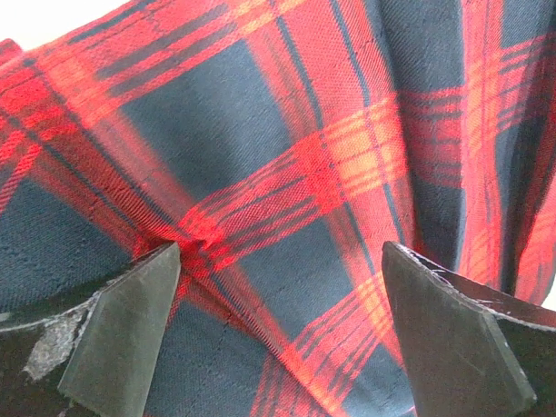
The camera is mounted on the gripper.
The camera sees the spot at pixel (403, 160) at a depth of 17 cm.
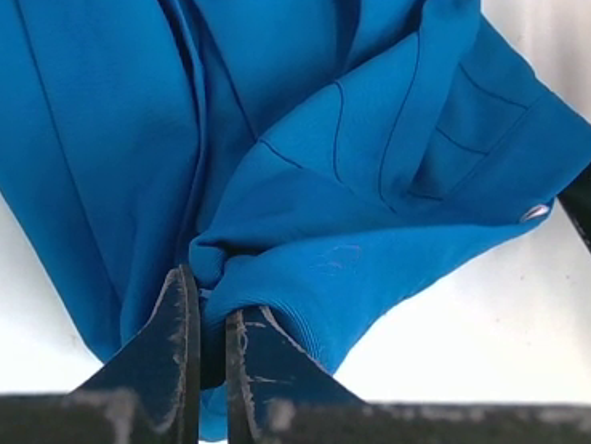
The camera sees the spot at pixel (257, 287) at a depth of 12 cm.
